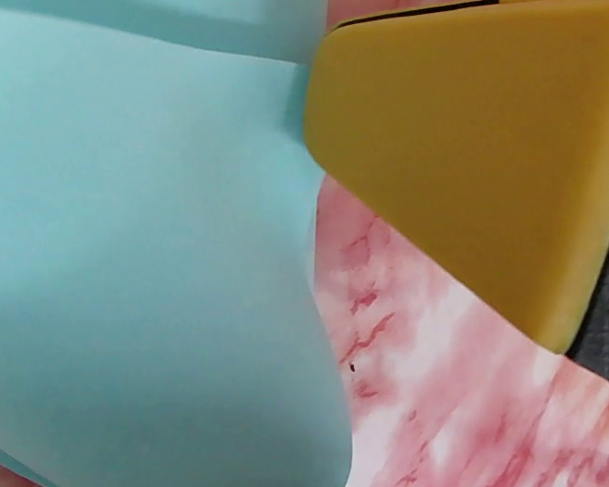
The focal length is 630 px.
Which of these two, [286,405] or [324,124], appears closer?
[324,124]

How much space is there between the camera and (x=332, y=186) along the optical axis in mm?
95

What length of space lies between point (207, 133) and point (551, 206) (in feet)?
0.139

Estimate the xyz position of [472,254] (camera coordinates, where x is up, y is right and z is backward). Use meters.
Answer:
(-0.001, 0.016, -0.060)

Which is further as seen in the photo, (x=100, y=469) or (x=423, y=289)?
(x=423, y=289)

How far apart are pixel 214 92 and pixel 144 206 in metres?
0.017

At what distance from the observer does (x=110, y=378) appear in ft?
0.237

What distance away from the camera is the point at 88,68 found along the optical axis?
0.210ft

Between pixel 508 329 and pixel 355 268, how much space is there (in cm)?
6.0

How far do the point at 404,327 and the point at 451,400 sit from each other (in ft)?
0.092

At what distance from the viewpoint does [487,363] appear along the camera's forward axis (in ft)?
0.449

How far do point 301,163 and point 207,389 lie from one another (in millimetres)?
34

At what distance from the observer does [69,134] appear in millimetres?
64

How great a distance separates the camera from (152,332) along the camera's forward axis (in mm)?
76

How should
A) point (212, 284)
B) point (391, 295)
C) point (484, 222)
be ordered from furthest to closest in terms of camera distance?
point (391, 295) > point (212, 284) > point (484, 222)

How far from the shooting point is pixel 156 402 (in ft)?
0.255

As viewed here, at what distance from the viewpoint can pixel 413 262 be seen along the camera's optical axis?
4.40 inches

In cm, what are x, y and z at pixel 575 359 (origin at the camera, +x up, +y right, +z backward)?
(-1.2, 2.7, -5.8)

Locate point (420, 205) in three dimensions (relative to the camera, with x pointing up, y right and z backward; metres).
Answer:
(0.004, 0.012, -0.064)

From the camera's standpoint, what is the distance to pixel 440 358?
12.2cm

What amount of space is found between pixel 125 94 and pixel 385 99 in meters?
0.029

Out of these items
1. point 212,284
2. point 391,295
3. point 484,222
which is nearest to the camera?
point 484,222
